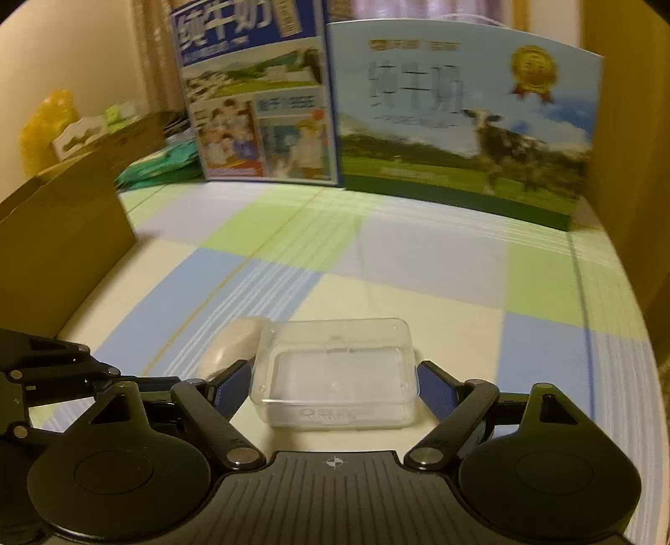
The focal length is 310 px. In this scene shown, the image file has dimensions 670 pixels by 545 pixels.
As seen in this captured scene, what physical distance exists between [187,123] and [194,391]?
1.47 metres

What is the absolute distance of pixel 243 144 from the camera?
36.6 centimetres

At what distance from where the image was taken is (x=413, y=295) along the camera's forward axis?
0.23m

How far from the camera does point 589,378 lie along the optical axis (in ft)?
0.50

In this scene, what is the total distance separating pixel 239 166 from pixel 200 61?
0.530 ft

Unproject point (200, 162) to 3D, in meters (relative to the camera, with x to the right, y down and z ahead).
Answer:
(-0.201, -0.191, 0.412)

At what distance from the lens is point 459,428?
65 millimetres

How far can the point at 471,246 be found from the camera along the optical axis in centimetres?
26.2

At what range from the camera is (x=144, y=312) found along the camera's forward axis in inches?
9.38

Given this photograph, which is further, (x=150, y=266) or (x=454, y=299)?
(x=150, y=266)

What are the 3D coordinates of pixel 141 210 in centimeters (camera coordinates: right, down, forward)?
(-29.0, -11.8, 39.5)

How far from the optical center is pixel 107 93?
46.03 inches

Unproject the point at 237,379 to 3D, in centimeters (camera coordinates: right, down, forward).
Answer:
(-4.0, 3.7, 12.1)

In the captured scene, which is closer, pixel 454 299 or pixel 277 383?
pixel 277 383

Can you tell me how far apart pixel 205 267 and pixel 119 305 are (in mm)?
95

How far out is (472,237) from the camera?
0.27 meters

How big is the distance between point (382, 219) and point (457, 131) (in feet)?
0.39

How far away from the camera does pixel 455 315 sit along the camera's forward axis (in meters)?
0.21

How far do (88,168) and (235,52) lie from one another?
21.1cm

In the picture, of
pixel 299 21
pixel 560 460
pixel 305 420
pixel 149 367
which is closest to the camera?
pixel 560 460

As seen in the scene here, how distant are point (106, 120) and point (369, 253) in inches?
61.34

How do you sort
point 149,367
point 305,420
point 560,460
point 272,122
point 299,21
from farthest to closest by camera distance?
point 272,122, point 299,21, point 149,367, point 305,420, point 560,460

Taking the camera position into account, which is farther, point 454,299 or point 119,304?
point 119,304
